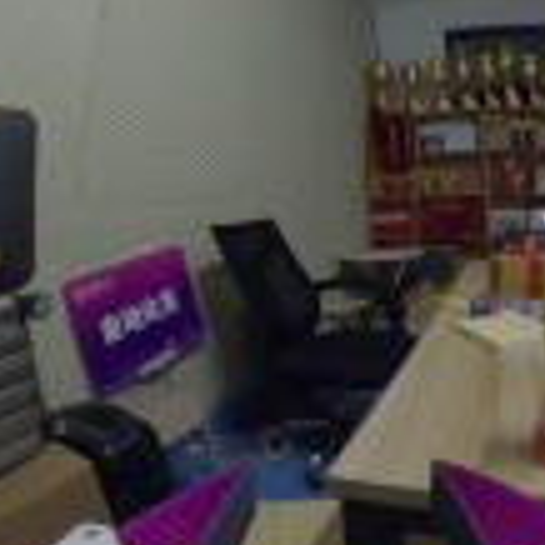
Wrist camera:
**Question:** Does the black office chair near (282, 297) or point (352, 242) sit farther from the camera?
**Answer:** point (352, 242)

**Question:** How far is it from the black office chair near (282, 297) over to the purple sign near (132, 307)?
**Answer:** 61.3 cm

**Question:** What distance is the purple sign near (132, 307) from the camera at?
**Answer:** 154.0 cm

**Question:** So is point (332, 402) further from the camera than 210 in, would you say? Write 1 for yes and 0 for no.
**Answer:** 0

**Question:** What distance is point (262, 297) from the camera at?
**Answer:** 168.8 cm

